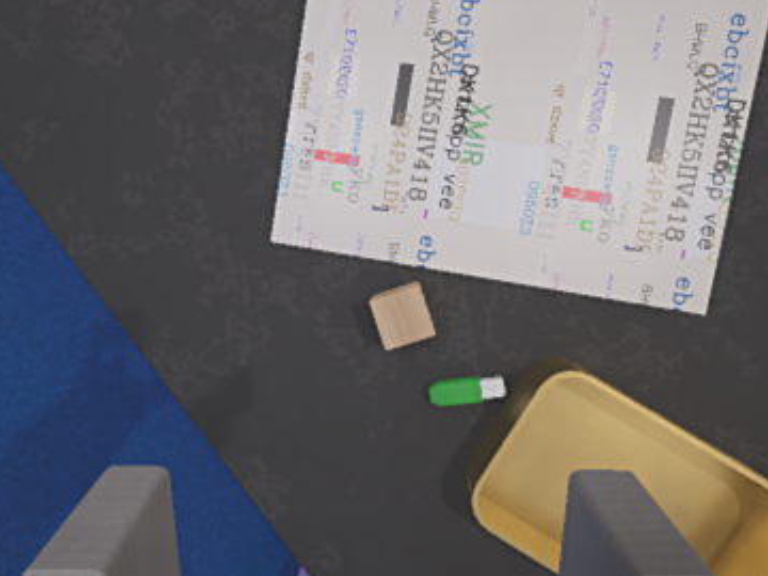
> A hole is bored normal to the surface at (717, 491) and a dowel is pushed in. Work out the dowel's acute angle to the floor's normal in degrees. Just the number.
0
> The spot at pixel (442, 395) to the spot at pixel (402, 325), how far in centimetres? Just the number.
6.1
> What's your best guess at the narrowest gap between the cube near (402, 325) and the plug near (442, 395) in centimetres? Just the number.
3.7
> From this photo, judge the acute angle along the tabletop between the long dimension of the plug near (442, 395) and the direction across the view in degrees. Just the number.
8
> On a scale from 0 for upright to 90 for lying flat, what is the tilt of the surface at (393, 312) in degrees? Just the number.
90
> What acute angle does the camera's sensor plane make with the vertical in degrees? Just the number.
84
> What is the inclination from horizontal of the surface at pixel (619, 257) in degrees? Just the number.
0
